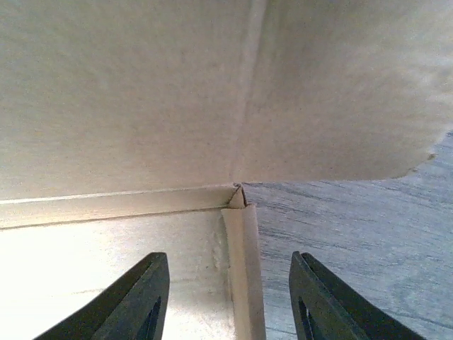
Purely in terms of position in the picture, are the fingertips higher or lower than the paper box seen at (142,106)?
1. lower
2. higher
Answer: 1
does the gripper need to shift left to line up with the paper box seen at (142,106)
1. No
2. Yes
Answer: 2
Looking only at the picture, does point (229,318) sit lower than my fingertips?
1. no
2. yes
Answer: 2
